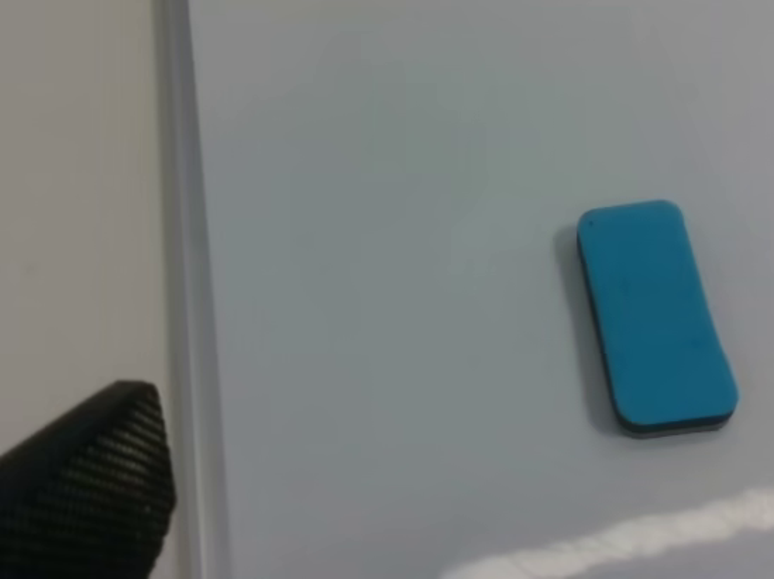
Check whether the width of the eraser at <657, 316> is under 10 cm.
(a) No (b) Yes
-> b
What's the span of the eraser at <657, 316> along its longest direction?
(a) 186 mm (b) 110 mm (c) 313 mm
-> b
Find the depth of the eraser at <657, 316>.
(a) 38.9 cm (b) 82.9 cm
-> a
